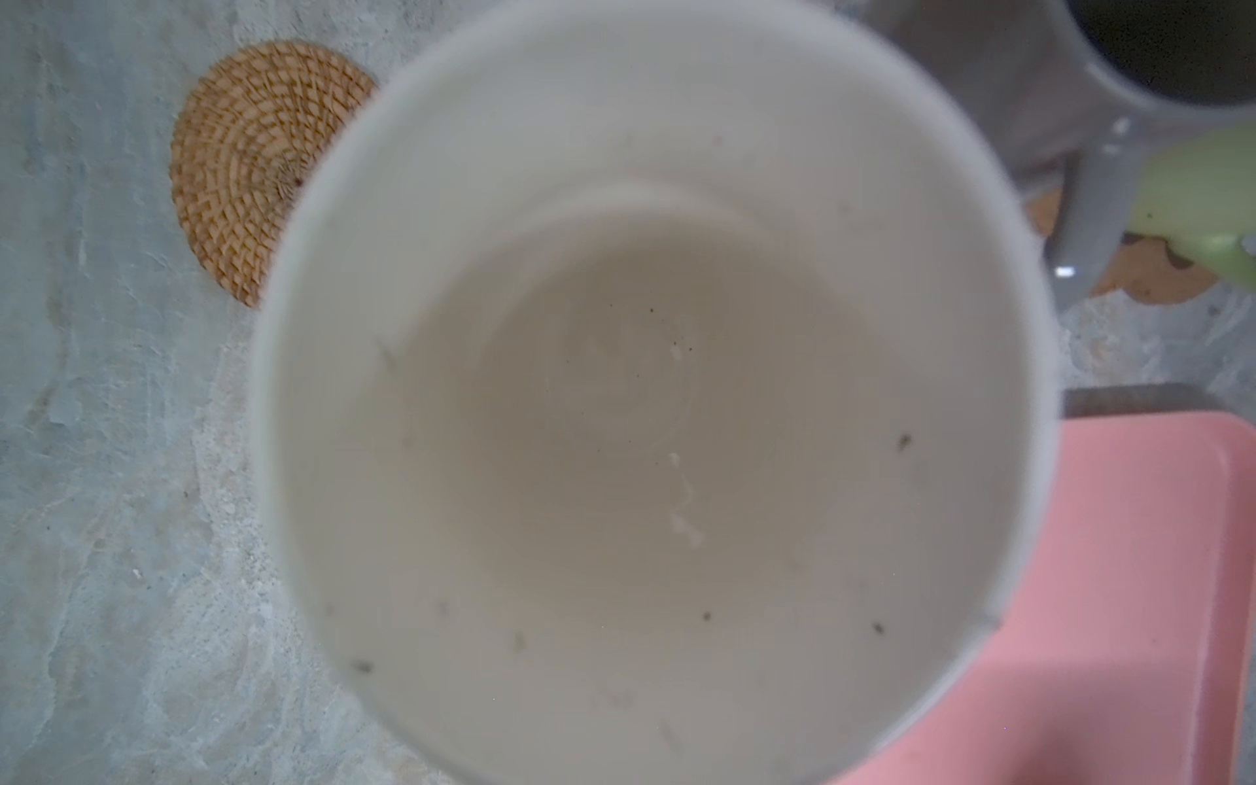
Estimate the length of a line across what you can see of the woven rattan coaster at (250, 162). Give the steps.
Physical size ≈ 9.8 cm
Edge pixels: (194, 253), (308, 43)
Apparent size = √((308 − 194)² + (253 − 43)²) = 239 px
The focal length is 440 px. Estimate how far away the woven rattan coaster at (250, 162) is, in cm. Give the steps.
Depth = focal length × physical size / apparent size = 440 × 9.8 / 239 = 18.0 cm
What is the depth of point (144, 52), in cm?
19.0
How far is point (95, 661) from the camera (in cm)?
22.0
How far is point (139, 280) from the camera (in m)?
0.200
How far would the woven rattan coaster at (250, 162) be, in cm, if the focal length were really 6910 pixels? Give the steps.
Depth = focal length × physical size / apparent size = 6910 × 9.8 / 239 = 283.3 cm
